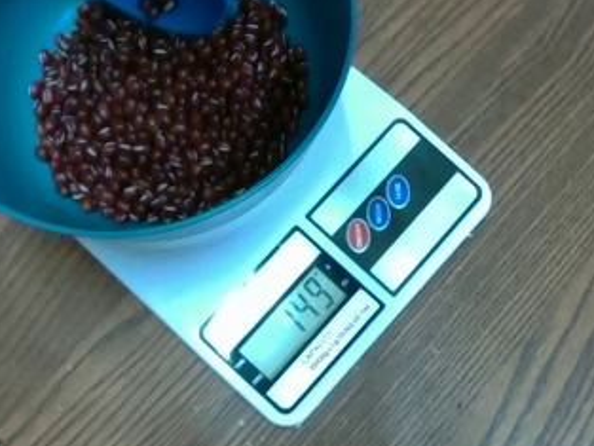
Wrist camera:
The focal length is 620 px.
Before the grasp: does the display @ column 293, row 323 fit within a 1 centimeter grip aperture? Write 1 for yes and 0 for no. 0
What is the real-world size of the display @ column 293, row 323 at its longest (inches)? 2.0 inches
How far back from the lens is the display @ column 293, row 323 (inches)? 11.1 inches
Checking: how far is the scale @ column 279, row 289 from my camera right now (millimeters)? 283 millimeters
